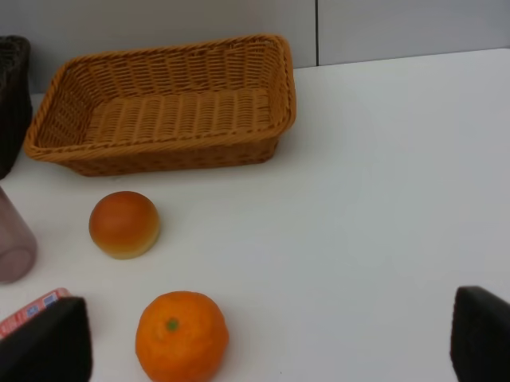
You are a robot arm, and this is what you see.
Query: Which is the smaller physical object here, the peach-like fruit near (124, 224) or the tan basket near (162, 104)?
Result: peach-like fruit
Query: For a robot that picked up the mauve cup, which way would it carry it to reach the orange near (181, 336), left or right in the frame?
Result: right
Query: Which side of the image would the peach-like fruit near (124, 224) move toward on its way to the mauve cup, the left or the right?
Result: left
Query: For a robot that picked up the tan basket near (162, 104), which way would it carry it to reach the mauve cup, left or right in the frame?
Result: left
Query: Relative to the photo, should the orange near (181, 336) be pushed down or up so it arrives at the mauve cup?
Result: up
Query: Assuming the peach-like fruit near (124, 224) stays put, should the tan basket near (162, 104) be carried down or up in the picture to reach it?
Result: down
